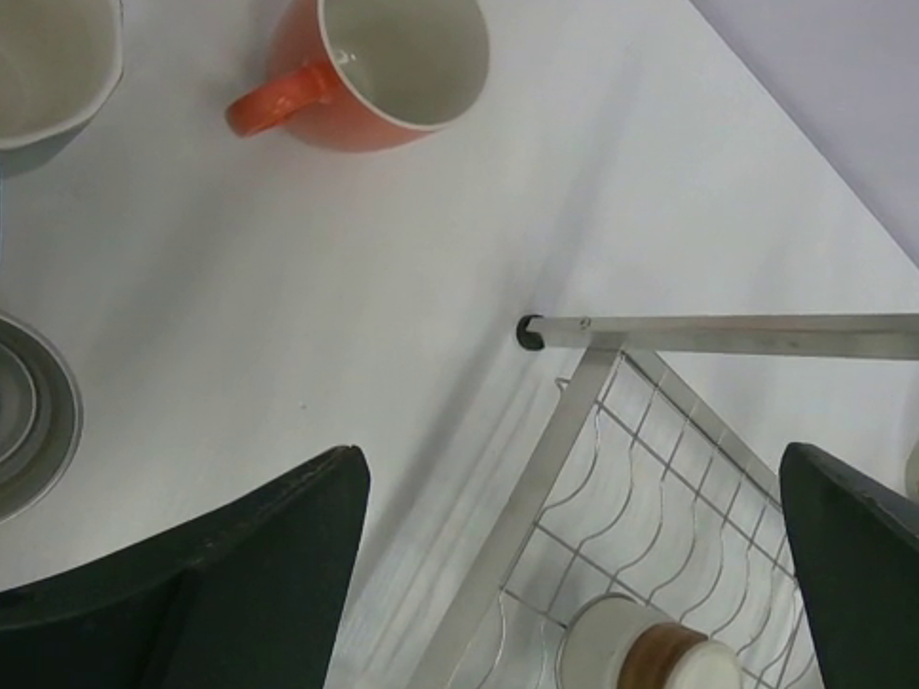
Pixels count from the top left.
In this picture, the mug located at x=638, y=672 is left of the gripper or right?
right
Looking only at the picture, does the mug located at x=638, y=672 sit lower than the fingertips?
yes
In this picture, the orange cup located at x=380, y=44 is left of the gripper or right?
left
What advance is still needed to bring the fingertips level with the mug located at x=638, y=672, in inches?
2.0
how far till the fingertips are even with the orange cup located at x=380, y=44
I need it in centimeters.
28.5
